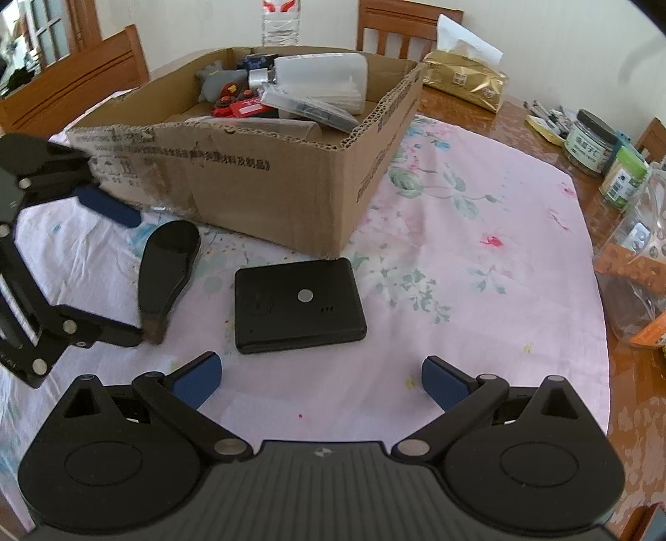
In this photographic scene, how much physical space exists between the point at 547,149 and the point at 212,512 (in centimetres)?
48.4

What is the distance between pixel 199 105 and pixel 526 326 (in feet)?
1.273

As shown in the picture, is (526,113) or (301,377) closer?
(301,377)

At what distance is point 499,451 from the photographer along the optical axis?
46mm

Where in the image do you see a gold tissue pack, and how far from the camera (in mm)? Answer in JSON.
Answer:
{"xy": [465, 83], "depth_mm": 348}

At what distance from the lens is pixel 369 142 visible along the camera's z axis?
148 millimetres

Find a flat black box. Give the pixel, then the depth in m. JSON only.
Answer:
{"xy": [297, 303], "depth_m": 0.160}

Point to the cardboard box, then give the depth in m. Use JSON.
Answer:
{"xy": [266, 183], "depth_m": 0.146}

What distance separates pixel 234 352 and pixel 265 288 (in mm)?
38

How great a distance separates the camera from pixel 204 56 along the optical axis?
0.276 m

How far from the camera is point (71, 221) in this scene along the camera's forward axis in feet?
0.688

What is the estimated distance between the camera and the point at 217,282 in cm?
17.7

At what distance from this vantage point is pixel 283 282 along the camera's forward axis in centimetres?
16.7

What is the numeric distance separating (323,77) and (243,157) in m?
0.153

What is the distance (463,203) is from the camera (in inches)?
8.79

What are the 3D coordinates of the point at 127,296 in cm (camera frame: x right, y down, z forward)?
(-12.3, 0.7, 16.9)

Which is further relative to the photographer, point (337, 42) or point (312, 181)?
point (337, 42)

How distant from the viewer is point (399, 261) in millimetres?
187

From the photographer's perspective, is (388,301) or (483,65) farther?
(483,65)

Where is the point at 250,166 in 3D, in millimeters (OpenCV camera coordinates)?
(-35, -58, 141)

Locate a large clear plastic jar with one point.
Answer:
(640, 266)
